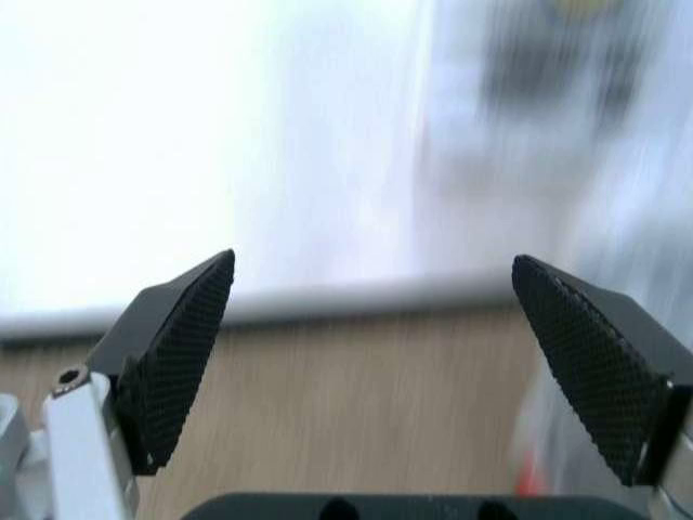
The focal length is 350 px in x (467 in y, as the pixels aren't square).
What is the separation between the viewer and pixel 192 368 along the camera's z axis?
96mm

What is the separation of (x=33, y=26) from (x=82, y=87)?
5.3 cm

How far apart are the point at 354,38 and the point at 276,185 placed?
0.515ft

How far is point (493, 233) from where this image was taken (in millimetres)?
477

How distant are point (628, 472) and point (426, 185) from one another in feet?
1.275

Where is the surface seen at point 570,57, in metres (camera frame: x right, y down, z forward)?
(0.247, -0.171, 0.385)

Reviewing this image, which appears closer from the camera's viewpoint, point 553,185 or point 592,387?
point 592,387

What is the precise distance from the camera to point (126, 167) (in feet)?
1.356

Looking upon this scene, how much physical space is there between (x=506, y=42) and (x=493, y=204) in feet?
0.472

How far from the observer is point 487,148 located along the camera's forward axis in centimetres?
42.0

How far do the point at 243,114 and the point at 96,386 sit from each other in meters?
0.365

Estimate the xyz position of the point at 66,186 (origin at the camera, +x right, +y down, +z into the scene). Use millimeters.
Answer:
(-334, -70, 416)

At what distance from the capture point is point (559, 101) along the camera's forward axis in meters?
0.401

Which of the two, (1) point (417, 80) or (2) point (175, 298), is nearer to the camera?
(2) point (175, 298)

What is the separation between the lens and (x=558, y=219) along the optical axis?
0.465 m

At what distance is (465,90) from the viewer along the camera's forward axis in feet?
1.298

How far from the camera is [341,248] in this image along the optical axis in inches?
19.06

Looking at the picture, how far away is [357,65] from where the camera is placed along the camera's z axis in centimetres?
38.7

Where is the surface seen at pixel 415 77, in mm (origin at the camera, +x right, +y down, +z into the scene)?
(79, -159, 397)

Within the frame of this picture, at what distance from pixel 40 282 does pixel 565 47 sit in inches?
26.88

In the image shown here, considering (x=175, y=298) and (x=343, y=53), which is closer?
(x=175, y=298)
